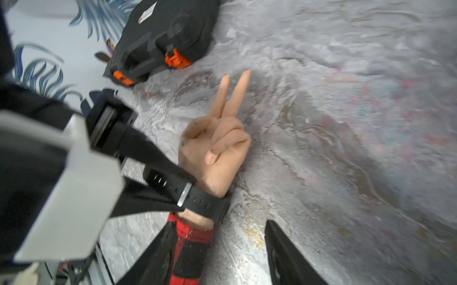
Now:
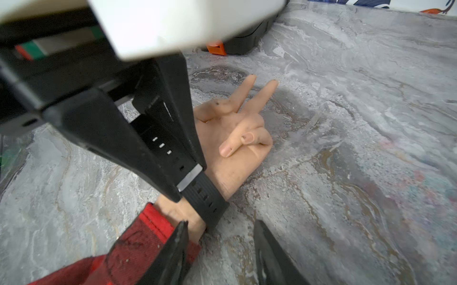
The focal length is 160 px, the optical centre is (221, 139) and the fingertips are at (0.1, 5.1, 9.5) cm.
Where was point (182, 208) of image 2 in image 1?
[190, 212]
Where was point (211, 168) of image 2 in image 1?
[201, 179]
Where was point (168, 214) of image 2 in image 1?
[183, 216]
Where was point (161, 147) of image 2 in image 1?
[159, 182]
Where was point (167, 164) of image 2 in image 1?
[168, 191]
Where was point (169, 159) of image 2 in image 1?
[167, 187]
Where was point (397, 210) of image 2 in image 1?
[350, 130]
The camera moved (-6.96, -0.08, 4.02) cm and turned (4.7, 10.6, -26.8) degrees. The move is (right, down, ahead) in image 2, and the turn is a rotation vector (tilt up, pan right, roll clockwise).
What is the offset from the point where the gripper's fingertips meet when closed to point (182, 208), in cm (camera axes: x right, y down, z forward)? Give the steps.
Match in image 1: (190, 212)
Lens distortion: small
Corrected for the turn = (190, 212) rotated by (-4.7, -10.6, 26.8) degrees = (120, 202)
Disparity in x = 120 - 182 = -62 px
Pixels from centre = 120 - 221 = -101 px
Depth = (focal length · move right - pixels from centre · move ahead) / disparity = (160 · (-6.96) - (-101) · 4.02) / (-62) = (-1113.6 - (-406.02)) / (-62) = -707.58 / (-62) = 11.4 cm
Right of the camera ≈ -2.8 cm
Down from the camera ≈ 4.6 cm
From the fingertips = (right, down, depth) - fingertips = (-2.8, 4.6, 11.4) - (0.1, 5.1, 9.5) = (-2.9, -0.5, 1.9) cm
If I closed now, would that point be between the fingertips? no
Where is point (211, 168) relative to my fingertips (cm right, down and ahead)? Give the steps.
Match in image 1: (201, 179)
Lens distortion: small
Corrected for the turn = (201, 179) rotated by (-4.7, -10.6, 26.8) degrees = (150, 174)
Disparity in x = 150 - 211 = -61 px
Pixels from centre = 150 - 221 = -71 px
Depth = (focal length · move right - pixels from centre · move ahead) / disparity = (160 · (-6.96) - (-71) · 4.02) / (-61) = (-1113.6 - (-285.42)) / (-61) = -828.18 / (-61) = 13.6 cm
Right of the camera ≈ -0.9 cm
Down from the camera ≈ 2.3 cm
From the fingertips = (right, down, depth) - fingertips = (-0.9, 2.3, 13.6) - (0.1, 5.1, 9.5) = (-1.0, -2.8, 4.1) cm
If I closed now, would that point be between the fingertips? no
